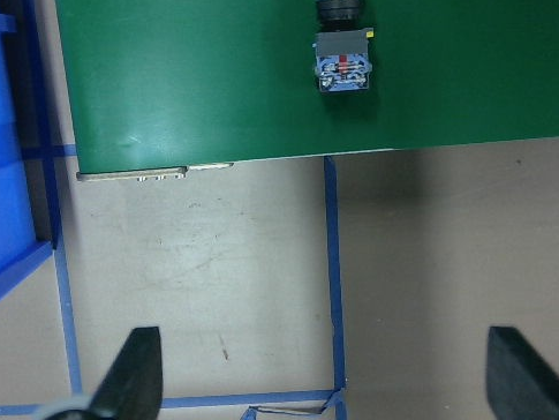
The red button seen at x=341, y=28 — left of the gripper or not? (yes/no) no
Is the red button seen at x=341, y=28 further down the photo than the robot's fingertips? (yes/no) no
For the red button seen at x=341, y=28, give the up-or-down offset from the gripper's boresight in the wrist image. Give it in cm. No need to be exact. up by 11
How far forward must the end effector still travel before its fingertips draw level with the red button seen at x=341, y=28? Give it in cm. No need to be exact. 22
